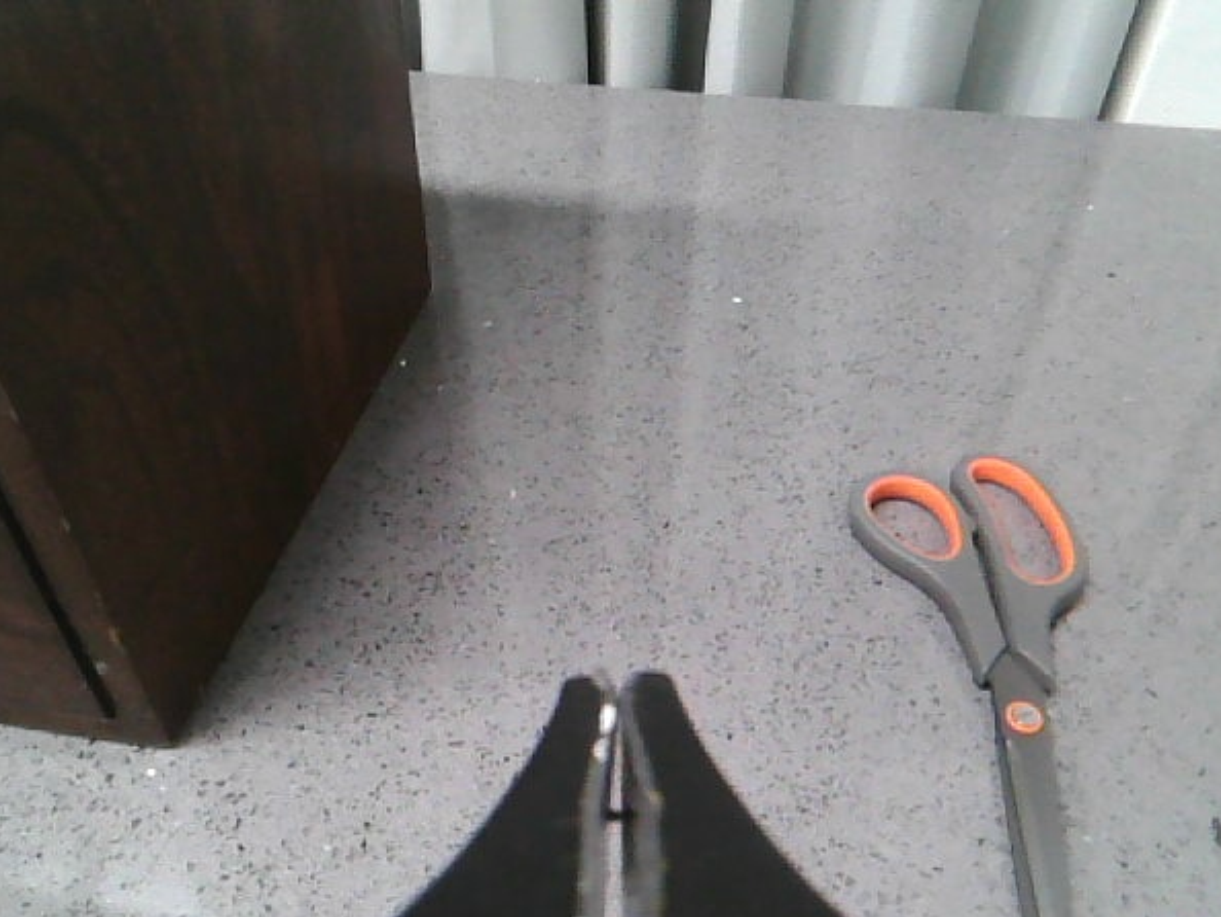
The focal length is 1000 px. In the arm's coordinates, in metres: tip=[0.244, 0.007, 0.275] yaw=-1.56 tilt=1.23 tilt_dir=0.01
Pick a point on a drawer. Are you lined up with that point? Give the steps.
Drawer: pixel (21, 667)
Going straight down, the gripper lands: below the image
Error right in the image ≈ -0.161 m
Error up in the image ≈ 0.108 m
Image right, in the arm's axes = (cos(yaw), sin(yaw)) = (cos(-1.56), sin(-1.56)) = (0.011, -1.000)
Image up, in the arm's axes = (-sin(yaw), cos(yaw)) = (1.000, 0.011)
Move = error right * image right + error up * image up = -0.161 * (0.011, -1.000) + 0.108 * (1.000, 0.011) = (0.106, 0.162) m
New position = tip + move = (0.244, 0.007) + (0.106, 0.162) = (0.350, 0.169) m
Length of the move = sqrt(0.106^2 + 0.162^2) = 0.194 m
Lined up (within 0.02 m)? 0.194 >= 0.02, so no
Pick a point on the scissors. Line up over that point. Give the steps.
Scissors: pixel (1002, 607)
Going straight down, the gripper lands: below the image
Error right in the image ≈ 0.123 m
Error up in the image ≈ 0.153 m
Image right, in the arm's axes = (cos(yaw), sin(yaw)) = (cos(-1.56), sin(-1.56)) = (0.011, -1.000)
Image up, in the arm's axes = (-sin(yaw), cos(yaw)) = (1.000, 0.011)
Move = error right * image right + error up * image up = 0.123 * (0.011, -1.000) + 0.153 * (1.000, 0.011) = (0.154, -0.121) m
New position = tip + move = (0.244, 0.007) + (0.154, -0.121) = (0.398, -0.114) m
Length of the move = sqrt(0.154^2 + (-0.121)^2) = 0.196 m
Lined up already (within 0.02 m)? 0.196 >= 0.02, so no
